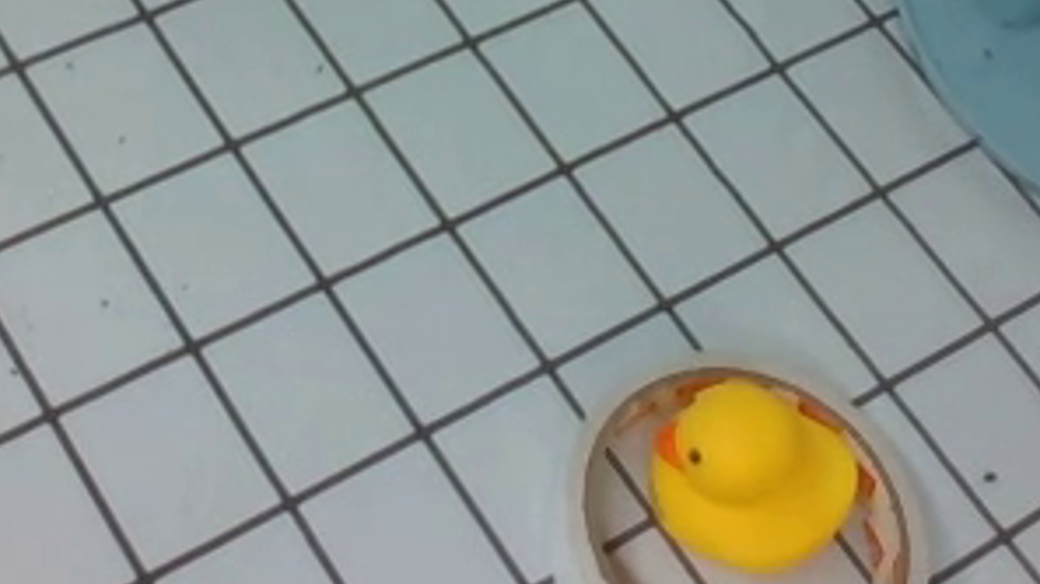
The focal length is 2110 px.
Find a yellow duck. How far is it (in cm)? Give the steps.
Location: (758, 480)
Edge pixels: (664, 434), (842, 523)
Size in the image = sqrt((842 - 664)^2 + (523 - 434)^2) = 199 px
Real size: about 4.8 cm
Distance from the camera = focal length * real size / size in the image = 2110 * 4.8 / 199 = 50.9 cm
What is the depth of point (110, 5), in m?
0.577
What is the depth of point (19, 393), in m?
0.510
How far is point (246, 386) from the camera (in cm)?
52.1
